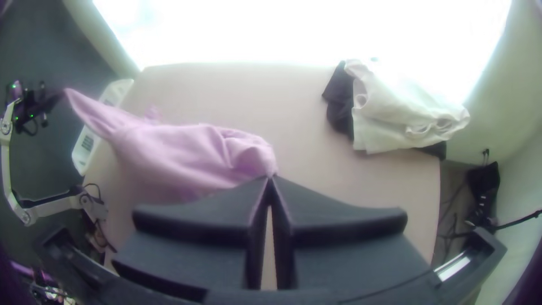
Is the spot at pixel column 367, row 174 or is the spot at pixel column 194, row 82 the farther one from the camera? Reply in plain English.
Answer: Seen from the camera, of the spot at pixel column 367, row 174 and the spot at pixel column 194, row 82 the further one is the spot at pixel column 194, row 82.
Is it the case that the spot at pixel column 227, row 111 lies farther from the camera than the spot at pixel column 422, row 111? Yes or no?
Answer: Yes.
What is the distance between the camera and the spot at pixel column 222, row 48? [cm] Reply in plain English.
Answer: Judging by eye, the spot at pixel column 222, row 48 is 70.6 centimetres from the camera.
depth of the spot at pixel column 301, row 106
[cm] Reply in plain English.
Answer: Seen from the camera, the spot at pixel column 301, row 106 lies at a depth of 48.8 centimetres.
